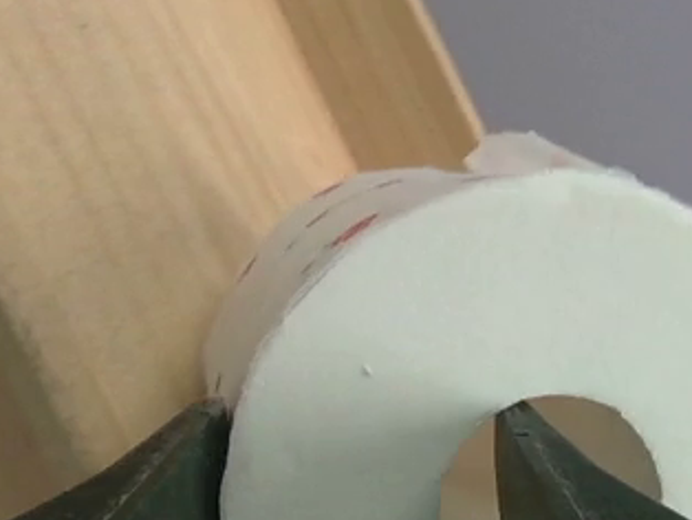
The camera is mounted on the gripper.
<question>distance from camera to the spot at (x=576, y=355)?</question>
<answer>Roughly 13.9 centimeters.</answer>
<question>camera-to-spot at (x=117, y=402) minus camera-to-spot at (x=344, y=507)?</question>
<answer>It's 7.7 centimeters deeper.</answer>
<question>Straight-line distance, the spot at (x=95, y=212) to the spot at (x=344, y=507)?</question>
<answer>I get 12.9 centimeters.</answer>
<question>From where this photo was taken, how far away is the spot at (x=430, y=518)?</question>
<answer>Roughly 14.0 centimeters from the viewpoint.</answer>
<question>How far apart, point to point, are the spot at (x=430, y=518) and the spot at (x=686, y=256)?</question>
<answer>About 6.0 centimeters.</answer>
<question>Could you figure out which of the spot at (x=686, y=256) and the spot at (x=173, y=18) is farther away?</question>
<answer>The more distant is the spot at (x=173, y=18).</answer>
<question>Estimate how far from the lens the spot at (x=95, y=212) is.</question>
<answer>Estimated at 23.6 centimeters.</answer>
